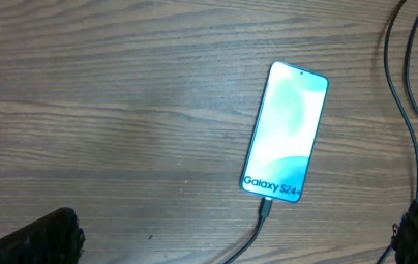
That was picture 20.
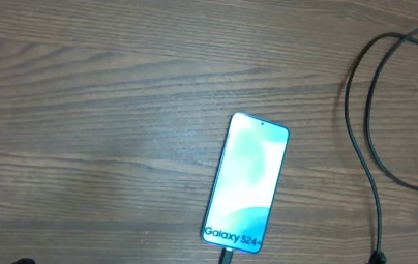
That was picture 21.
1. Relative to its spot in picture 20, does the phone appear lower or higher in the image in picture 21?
lower
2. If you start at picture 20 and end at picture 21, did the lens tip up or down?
up
